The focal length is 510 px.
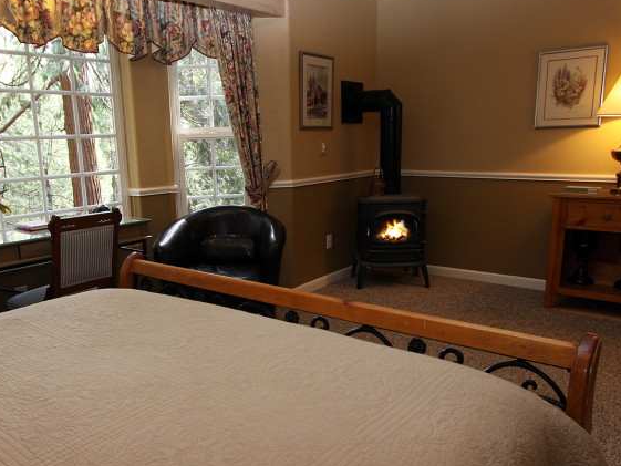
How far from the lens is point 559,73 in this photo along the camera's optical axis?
161 inches

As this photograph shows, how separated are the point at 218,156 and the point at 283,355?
9.59 ft

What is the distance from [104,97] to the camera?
3.50 m

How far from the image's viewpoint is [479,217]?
15.1 ft

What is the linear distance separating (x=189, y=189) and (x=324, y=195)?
1179 millimetres

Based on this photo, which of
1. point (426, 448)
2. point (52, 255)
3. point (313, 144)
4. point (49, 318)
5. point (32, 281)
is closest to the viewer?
point (426, 448)

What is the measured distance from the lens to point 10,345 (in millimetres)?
1346

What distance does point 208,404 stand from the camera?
3.36ft

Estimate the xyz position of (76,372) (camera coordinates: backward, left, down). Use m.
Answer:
(-1.18, 0.57, 0.34)

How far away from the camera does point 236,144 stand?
3.76 m

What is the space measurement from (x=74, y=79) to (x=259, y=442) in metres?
3.17

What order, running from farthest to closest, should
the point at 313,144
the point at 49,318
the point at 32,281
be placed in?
the point at 313,144, the point at 32,281, the point at 49,318

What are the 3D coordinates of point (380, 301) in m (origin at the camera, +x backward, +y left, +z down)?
(-4.05, -0.54, 0.54)

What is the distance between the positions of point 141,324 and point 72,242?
1.33 m

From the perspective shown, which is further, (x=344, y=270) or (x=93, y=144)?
(x=344, y=270)

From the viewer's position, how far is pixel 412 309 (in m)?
3.85

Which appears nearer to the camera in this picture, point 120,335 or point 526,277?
point 120,335

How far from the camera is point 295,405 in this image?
1.03 metres

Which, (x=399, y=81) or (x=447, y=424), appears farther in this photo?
(x=399, y=81)

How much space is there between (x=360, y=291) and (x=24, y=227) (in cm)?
263

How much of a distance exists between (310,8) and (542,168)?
2266 mm

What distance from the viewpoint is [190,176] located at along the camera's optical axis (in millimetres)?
3928

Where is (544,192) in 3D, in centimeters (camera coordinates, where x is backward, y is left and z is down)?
(-428, -188, -33)
